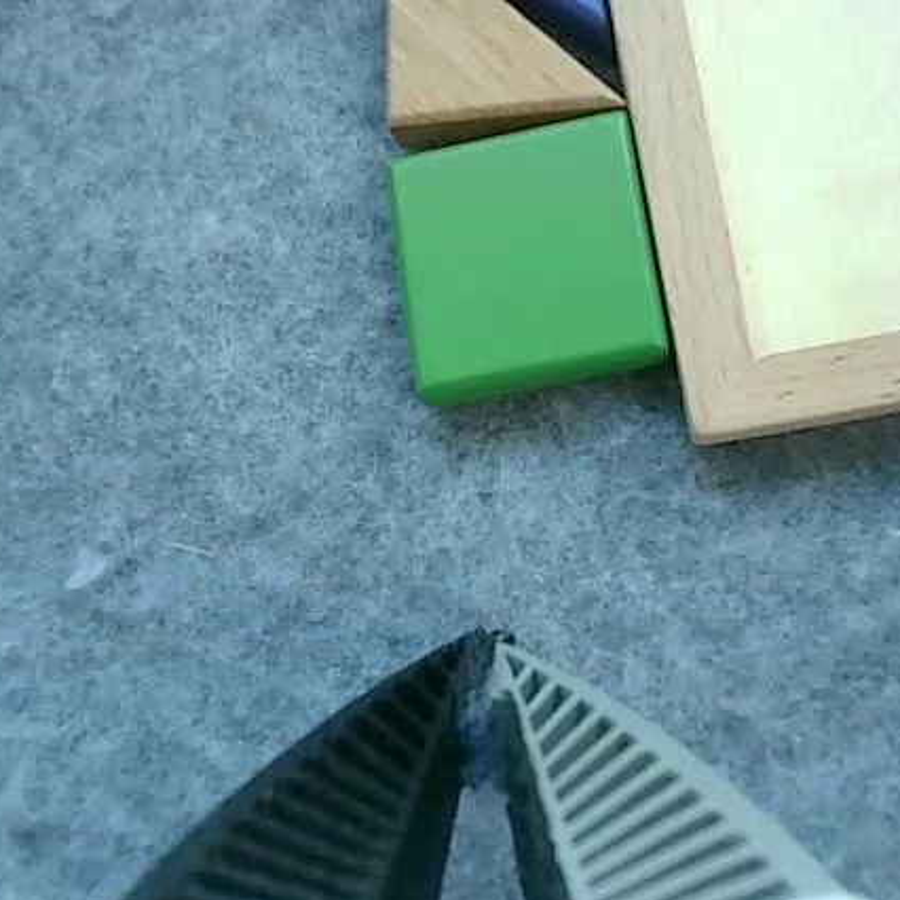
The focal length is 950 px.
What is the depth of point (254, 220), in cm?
14.4
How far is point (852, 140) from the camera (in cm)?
12.8
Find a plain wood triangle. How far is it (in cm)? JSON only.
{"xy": [474, 72], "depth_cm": 13.2}
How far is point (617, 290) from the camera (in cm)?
12.7
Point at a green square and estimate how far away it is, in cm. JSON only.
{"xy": [531, 286], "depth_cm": 12.8}
